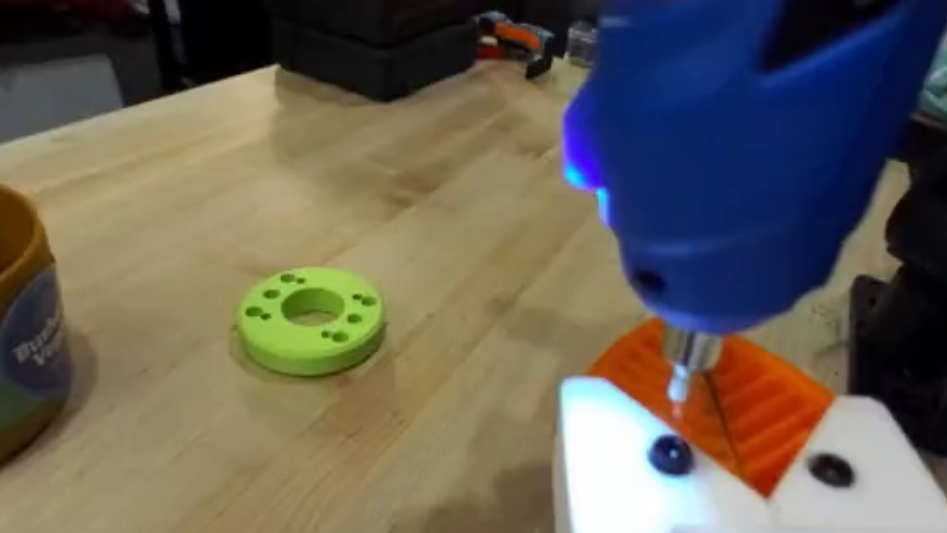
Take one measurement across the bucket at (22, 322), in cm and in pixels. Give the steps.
Actual span ≈ 11.3 cm
Opposite edges: (34, 207), (34, 439)
Span in pixels = 439 − 207 = 232 px
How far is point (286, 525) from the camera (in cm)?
29.5
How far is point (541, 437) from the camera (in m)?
0.365
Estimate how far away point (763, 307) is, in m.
0.102
